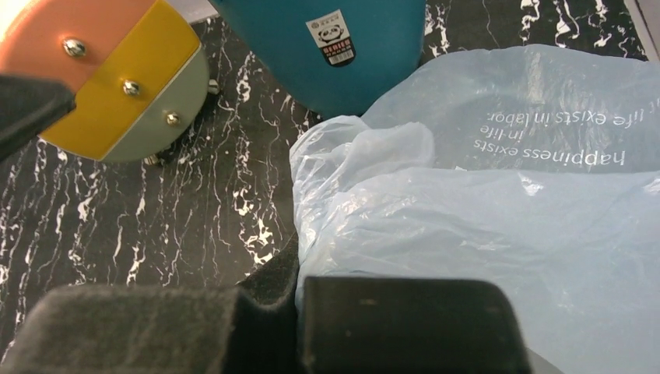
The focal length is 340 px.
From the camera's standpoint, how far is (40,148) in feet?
2.17

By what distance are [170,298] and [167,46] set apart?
19.72 inches

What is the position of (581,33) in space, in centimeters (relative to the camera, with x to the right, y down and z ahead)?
(31.8, -19.9, 42.4)

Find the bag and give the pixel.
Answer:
(482, 226)

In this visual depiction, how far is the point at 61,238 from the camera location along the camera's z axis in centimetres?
57.4

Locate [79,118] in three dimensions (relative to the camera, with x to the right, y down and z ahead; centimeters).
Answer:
(-31.2, -9.0, 41.4)

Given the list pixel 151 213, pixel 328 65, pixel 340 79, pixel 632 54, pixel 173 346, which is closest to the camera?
pixel 173 346

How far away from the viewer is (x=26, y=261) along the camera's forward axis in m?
0.58

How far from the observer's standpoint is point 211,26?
2.046 feet

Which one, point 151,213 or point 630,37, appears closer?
point 630,37

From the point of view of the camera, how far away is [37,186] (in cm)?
63.0

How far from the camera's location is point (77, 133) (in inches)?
16.66

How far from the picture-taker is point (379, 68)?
36.3 centimetres

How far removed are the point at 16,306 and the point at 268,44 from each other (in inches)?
24.37

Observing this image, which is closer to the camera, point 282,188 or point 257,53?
point 257,53

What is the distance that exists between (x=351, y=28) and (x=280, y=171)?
0.24 meters

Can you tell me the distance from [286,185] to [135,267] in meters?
0.27

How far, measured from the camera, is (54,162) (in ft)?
2.09
